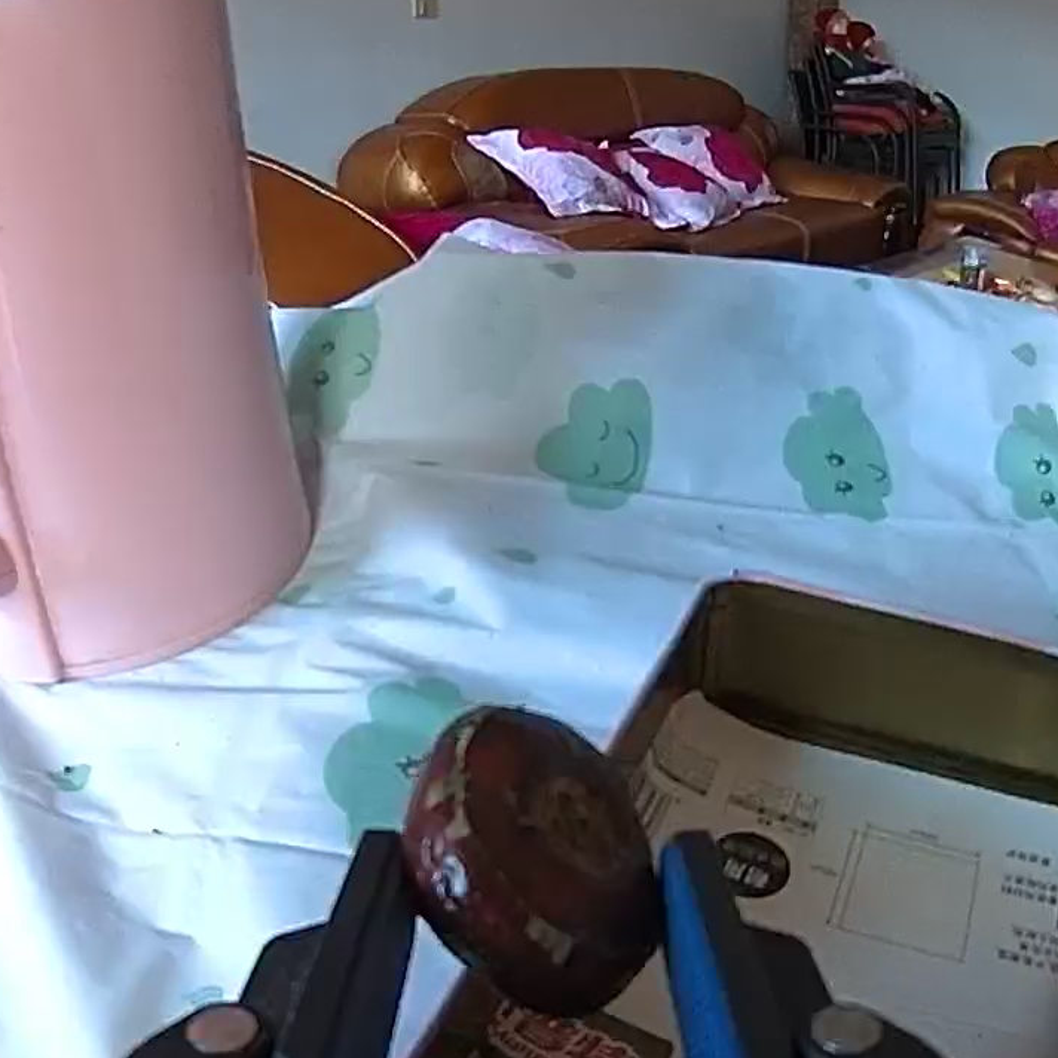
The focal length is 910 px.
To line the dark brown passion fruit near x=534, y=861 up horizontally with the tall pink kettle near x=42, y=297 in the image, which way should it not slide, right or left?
right
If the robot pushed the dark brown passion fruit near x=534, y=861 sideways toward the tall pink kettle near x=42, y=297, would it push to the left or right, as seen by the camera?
left
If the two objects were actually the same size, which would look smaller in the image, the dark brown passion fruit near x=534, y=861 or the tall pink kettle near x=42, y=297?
the tall pink kettle
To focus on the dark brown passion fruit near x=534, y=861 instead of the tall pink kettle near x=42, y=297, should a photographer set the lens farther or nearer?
nearer
